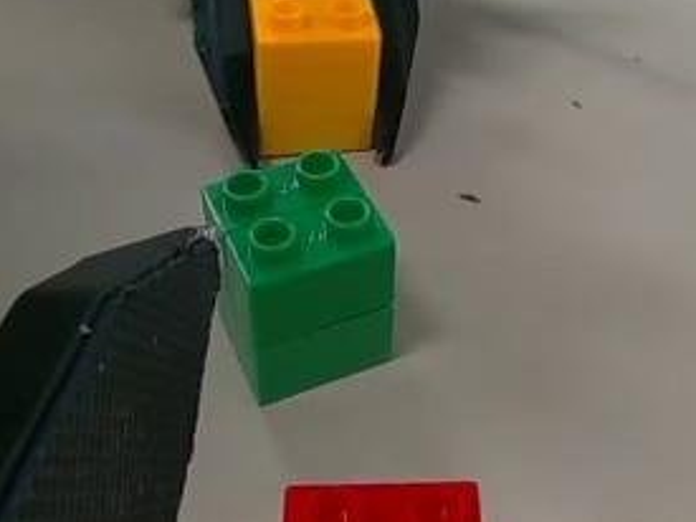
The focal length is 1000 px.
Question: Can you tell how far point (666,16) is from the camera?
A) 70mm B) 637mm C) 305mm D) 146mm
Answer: C

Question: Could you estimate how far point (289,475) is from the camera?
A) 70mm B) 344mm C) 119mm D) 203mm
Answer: D

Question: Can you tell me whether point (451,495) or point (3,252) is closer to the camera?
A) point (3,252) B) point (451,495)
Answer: B

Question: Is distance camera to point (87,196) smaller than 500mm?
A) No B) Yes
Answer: B

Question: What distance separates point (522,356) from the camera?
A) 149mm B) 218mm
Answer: B

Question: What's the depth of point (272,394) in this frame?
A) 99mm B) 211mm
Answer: B

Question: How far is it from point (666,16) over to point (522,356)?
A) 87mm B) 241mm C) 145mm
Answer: C

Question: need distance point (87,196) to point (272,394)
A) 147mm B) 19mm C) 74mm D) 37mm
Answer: C

